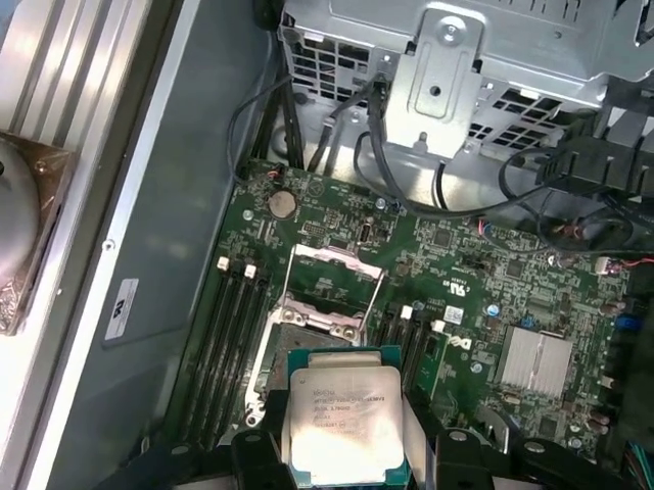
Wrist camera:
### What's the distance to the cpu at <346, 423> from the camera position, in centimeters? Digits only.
15.4

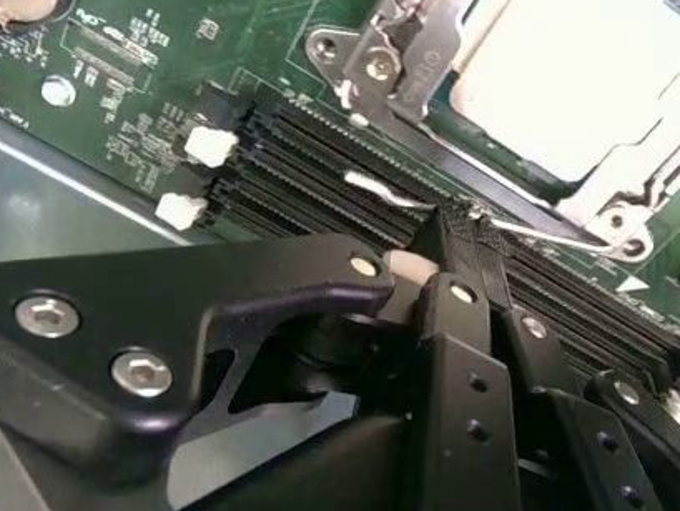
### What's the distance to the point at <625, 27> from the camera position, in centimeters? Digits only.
13.4

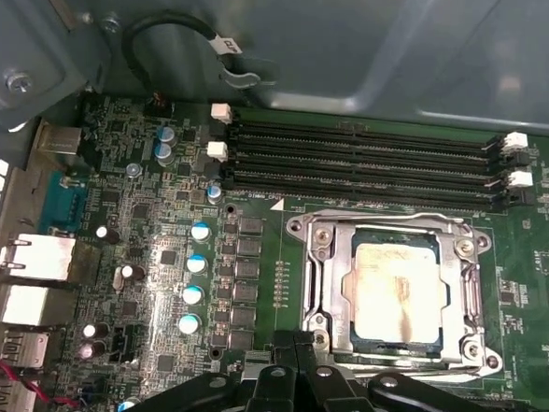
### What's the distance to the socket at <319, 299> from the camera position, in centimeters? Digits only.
16.9

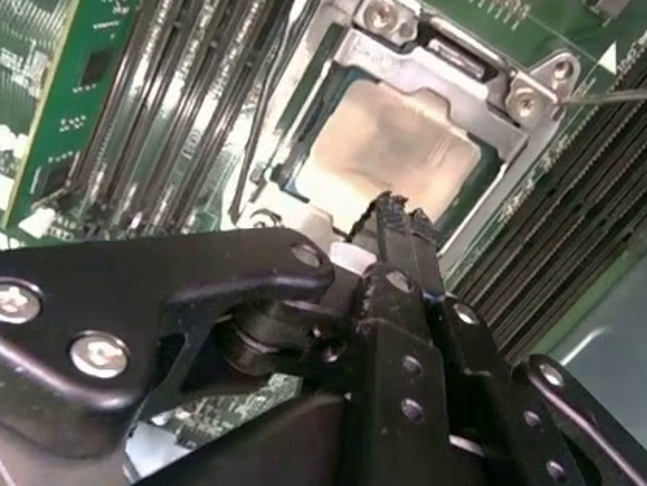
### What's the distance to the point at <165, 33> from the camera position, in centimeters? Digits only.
16.6

